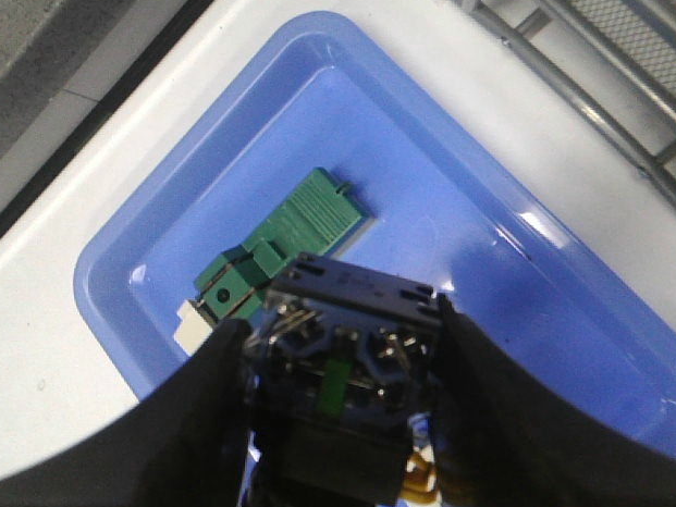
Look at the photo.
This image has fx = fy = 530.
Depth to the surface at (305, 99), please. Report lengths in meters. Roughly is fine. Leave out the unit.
0.34
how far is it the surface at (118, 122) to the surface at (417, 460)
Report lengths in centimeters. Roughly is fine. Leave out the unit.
35
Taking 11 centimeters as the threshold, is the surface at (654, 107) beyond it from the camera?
yes
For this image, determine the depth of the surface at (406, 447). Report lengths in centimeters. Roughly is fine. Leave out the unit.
10
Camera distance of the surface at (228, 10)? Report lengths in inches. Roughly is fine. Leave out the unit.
14
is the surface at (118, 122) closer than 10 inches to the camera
no
